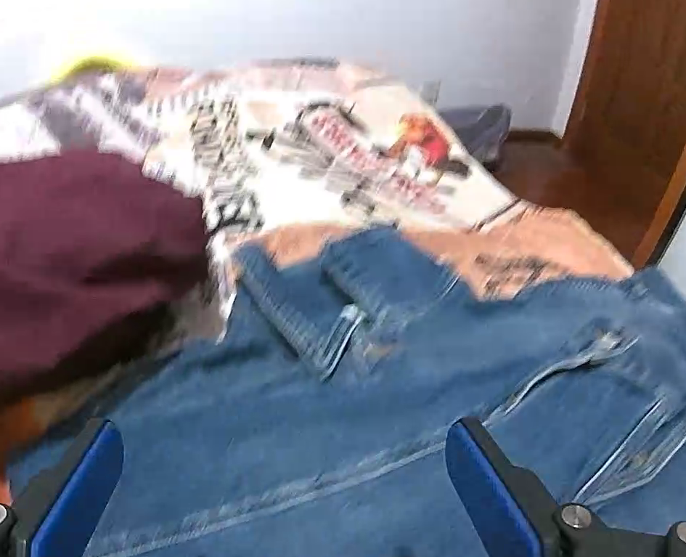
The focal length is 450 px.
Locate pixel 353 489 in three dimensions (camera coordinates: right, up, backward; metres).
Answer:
(0.008, -0.113, -0.222)

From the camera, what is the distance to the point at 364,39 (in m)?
1.427

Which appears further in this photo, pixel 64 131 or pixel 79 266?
pixel 64 131

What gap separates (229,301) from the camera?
33.5 cm

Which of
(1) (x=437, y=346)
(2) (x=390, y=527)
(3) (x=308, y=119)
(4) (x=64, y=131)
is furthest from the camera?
(3) (x=308, y=119)

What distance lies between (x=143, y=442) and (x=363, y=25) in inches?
60.01

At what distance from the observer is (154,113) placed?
580mm

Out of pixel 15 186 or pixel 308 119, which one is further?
pixel 308 119

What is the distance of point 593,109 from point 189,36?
1.775 metres

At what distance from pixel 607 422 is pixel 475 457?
206 mm

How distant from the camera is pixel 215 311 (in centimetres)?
32.8

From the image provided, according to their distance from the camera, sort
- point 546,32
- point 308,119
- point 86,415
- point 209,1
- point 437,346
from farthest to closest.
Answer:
point 546,32 > point 209,1 > point 308,119 > point 437,346 > point 86,415

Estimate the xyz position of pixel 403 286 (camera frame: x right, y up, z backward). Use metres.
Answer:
(0.047, -0.006, -0.340)

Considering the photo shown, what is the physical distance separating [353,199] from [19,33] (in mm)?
1211

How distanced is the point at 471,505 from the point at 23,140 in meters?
0.609

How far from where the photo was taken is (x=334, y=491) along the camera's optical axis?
8.71 inches

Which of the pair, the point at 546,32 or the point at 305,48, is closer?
the point at 305,48

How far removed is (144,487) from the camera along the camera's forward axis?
0.212m

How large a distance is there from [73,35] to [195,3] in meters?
0.378

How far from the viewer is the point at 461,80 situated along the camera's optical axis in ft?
5.606

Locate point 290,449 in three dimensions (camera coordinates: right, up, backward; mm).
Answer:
(-28, -97, -241)

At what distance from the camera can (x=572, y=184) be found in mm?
1853

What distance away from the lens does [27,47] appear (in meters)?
0.943
